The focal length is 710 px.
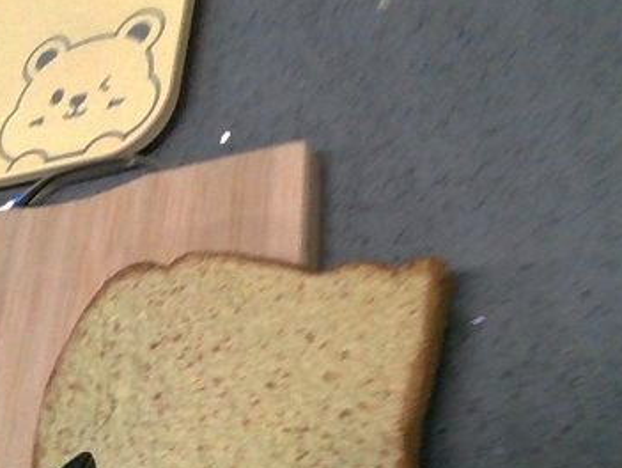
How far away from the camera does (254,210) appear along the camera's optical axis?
287mm

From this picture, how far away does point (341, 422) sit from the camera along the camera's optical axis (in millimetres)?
212

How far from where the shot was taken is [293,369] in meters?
0.226

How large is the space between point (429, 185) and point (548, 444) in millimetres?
110

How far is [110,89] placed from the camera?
0.381 metres

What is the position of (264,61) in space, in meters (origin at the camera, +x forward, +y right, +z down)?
(0.351, -0.022, -0.082)

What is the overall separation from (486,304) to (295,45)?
0.552 feet

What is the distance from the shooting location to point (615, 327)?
0.225 m

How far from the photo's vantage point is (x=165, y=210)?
0.305m

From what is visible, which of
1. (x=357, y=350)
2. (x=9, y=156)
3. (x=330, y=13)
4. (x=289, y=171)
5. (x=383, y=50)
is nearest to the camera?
(x=357, y=350)

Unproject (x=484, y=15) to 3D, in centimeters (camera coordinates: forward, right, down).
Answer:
(31.1, 7.4, -9.2)

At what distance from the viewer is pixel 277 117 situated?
330 millimetres

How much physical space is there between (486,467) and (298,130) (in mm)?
169

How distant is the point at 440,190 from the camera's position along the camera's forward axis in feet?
0.906

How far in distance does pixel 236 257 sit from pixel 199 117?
11.7 centimetres

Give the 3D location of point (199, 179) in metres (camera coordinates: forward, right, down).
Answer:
(0.306, -0.048, -0.022)

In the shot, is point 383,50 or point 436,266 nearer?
point 436,266

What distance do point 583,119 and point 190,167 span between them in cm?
16.0

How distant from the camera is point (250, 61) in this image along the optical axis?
355 millimetres

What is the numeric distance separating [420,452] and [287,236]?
0.096 metres

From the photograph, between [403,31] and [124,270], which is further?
[403,31]

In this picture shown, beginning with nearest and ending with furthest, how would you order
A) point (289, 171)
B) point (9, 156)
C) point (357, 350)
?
point (357, 350) → point (289, 171) → point (9, 156)

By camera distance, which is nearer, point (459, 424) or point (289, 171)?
point (459, 424)
